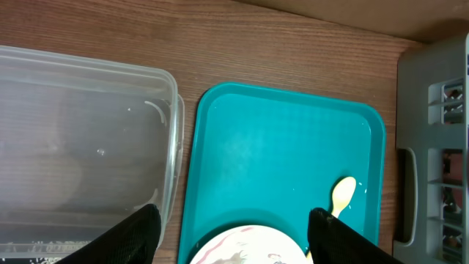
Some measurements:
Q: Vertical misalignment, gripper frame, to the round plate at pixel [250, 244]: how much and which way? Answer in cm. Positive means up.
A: -21.2
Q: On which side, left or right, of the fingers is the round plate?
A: right
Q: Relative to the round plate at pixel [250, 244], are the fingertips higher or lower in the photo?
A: higher
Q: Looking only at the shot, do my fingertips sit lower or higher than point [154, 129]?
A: lower
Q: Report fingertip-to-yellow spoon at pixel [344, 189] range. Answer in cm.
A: 32.8
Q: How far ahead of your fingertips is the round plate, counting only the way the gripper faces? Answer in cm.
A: 15.7
